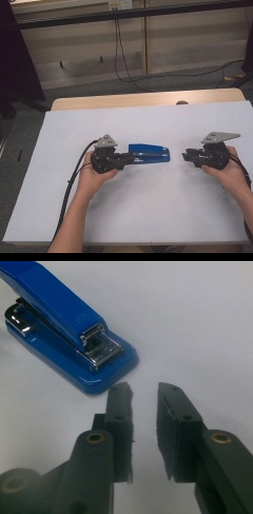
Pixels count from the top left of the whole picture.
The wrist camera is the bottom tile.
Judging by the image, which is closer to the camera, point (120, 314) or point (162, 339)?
point (162, 339)

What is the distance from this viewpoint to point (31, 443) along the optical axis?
0.456 ft

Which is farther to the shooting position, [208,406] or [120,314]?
[120,314]

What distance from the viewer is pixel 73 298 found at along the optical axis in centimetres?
15.5

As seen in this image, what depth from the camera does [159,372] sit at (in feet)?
0.543

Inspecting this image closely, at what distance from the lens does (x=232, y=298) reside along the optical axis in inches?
8.39

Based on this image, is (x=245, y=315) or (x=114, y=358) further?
(x=245, y=315)

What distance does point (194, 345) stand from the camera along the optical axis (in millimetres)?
179

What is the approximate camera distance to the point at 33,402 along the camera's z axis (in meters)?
0.158

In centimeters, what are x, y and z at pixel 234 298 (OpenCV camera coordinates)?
(10.0, -8.3, 21.3)

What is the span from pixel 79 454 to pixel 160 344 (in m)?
0.136

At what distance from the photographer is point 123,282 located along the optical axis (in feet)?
0.818

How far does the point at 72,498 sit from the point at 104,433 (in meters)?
0.025

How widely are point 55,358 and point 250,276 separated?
21.1cm

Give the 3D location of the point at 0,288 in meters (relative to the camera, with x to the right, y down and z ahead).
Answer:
(-0.150, -0.117, 0.268)

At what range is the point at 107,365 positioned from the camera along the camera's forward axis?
0.158 metres

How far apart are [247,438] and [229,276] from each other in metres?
0.184

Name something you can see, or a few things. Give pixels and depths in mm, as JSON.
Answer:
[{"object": "stapler", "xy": [62, 324], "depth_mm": 149}]
